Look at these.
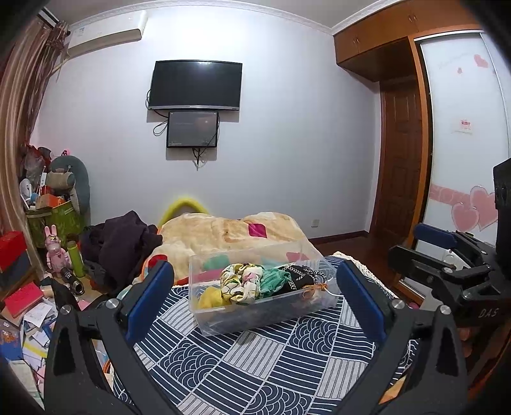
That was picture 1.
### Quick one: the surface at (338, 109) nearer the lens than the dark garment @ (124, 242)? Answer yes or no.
no

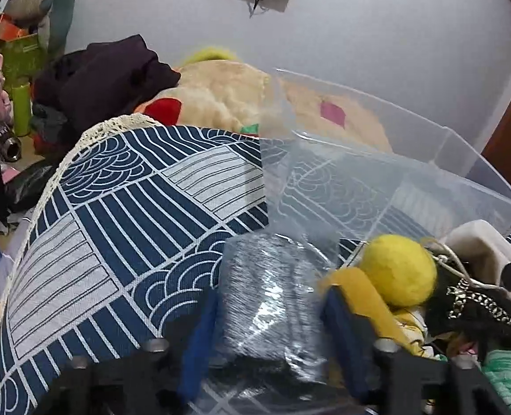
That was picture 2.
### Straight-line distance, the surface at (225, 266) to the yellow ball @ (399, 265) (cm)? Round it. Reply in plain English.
Around 9 centimeters, point to point.

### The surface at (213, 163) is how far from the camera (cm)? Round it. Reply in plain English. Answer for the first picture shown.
154 centimeters.

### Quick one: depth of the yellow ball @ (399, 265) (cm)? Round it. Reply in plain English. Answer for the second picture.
About 13 centimeters from the camera.

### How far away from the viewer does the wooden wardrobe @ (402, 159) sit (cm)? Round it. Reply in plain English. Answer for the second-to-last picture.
Estimated at 166 centimeters.

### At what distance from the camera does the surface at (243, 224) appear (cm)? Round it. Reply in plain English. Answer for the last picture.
Roughly 18 centimeters.

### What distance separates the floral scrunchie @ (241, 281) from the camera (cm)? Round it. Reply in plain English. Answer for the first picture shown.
28 centimeters from the camera.

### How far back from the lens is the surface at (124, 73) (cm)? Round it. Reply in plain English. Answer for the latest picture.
It's about 47 centimeters away.

